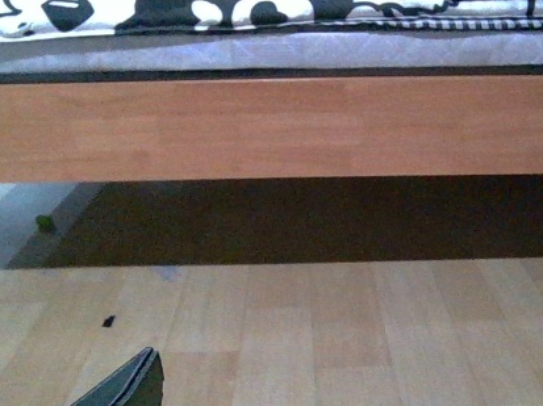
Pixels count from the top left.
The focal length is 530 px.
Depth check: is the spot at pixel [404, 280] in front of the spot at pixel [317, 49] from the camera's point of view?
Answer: Nope
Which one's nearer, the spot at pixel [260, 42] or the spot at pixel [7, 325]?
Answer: The spot at pixel [260, 42]
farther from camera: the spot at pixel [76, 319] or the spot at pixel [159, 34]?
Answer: The spot at pixel [76, 319]
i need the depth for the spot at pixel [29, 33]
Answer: 87.9 centimeters
